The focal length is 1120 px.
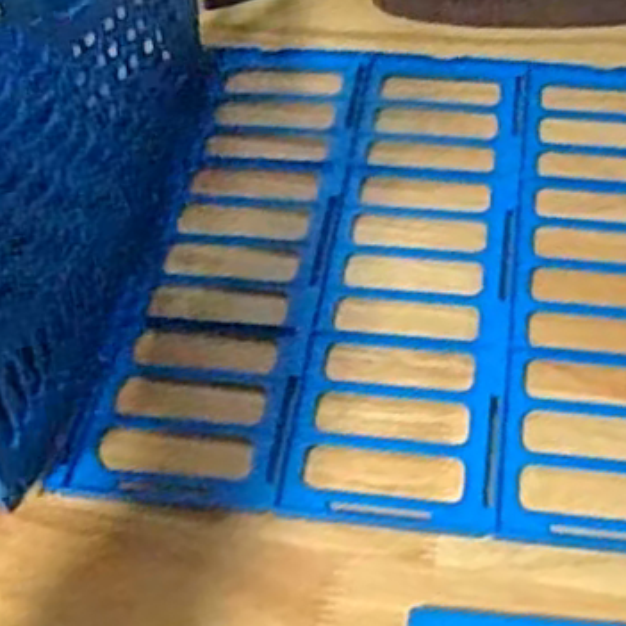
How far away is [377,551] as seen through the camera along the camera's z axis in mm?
408

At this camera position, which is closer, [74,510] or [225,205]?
[74,510]

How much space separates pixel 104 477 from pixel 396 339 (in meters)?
0.125

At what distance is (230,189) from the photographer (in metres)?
0.518

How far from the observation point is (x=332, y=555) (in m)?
0.410

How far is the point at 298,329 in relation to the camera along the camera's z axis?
0.464 m

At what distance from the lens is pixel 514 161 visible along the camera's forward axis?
50.5 centimetres

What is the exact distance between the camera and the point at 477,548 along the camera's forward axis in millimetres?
405

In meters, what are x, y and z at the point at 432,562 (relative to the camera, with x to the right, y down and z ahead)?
(0.042, 0.086, 0.404)

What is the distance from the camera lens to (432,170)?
51.3 centimetres

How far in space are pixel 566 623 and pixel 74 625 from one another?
0.169 metres

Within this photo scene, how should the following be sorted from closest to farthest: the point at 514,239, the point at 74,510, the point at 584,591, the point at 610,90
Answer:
the point at 584,591 < the point at 74,510 < the point at 514,239 < the point at 610,90

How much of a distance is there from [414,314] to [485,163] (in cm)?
9.0

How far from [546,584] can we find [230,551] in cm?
11.2

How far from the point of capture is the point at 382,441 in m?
0.434

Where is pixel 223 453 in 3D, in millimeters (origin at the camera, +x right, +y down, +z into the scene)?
(-33, 52, 437)

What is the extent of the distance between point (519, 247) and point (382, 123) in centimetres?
10.2

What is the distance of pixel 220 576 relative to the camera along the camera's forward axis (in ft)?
1.357

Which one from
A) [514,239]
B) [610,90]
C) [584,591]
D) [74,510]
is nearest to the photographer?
[584,591]

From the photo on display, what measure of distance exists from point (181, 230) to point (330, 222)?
0.224 ft

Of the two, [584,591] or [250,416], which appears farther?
[250,416]

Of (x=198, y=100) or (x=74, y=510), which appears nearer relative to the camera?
(x=74, y=510)

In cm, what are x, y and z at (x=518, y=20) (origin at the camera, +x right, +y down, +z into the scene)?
(10.5, -15.0, 55.6)
